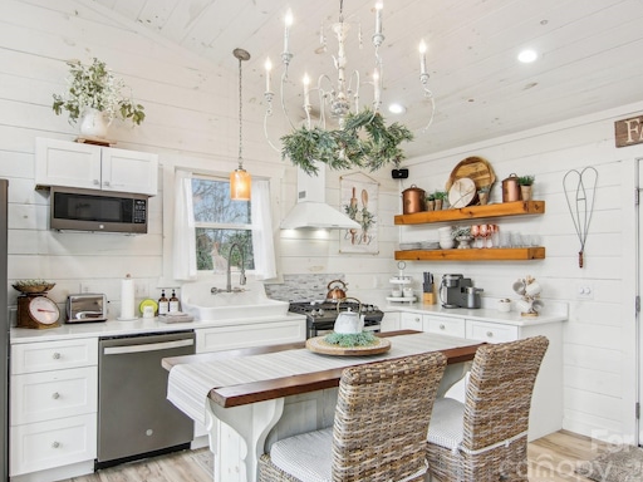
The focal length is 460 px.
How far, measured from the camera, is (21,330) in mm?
2847

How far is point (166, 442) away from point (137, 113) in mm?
2328

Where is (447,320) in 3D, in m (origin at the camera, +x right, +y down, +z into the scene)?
(1.08, 0.68, 3.93)

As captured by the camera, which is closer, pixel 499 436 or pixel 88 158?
pixel 499 436

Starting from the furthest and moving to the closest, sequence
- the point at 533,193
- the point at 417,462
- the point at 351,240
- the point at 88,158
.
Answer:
the point at 351,240
the point at 533,193
the point at 88,158
the point at 417,462

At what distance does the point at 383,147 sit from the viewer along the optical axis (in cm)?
200

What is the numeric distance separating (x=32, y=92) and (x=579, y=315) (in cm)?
435

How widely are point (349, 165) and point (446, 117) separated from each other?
221cm

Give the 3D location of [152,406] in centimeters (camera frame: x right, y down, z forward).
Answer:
(-111, 108, 302)

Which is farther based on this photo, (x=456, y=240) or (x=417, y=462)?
(x=456, y=240)

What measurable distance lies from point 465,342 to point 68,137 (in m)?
3.03

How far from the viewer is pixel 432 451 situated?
196cm

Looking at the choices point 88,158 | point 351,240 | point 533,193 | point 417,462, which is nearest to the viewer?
point 417,462

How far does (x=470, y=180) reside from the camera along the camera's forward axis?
4.31m

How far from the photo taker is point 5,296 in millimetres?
2557

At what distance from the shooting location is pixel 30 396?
2674 millimetres

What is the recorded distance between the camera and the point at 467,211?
417cm

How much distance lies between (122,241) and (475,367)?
109 inches

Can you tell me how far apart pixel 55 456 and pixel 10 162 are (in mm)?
1921

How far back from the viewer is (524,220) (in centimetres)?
398

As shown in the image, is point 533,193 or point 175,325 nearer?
point 175,325

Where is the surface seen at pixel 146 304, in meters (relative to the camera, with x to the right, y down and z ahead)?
(-1.33, 0.48, 3.50)

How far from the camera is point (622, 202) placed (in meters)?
3.33
